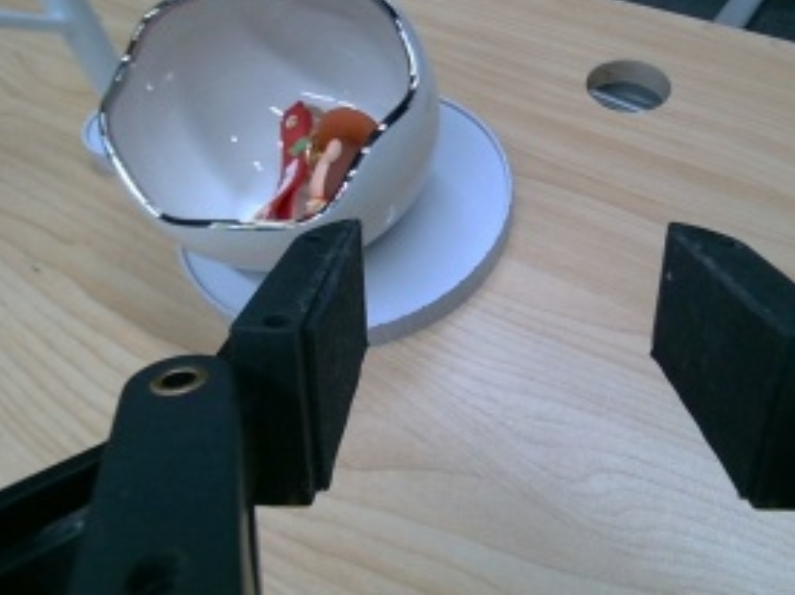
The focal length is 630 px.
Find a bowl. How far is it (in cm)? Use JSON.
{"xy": [270, 114], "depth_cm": 32.0}
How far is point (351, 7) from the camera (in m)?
0.268
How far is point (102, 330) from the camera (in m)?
0.292
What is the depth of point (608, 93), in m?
0.399
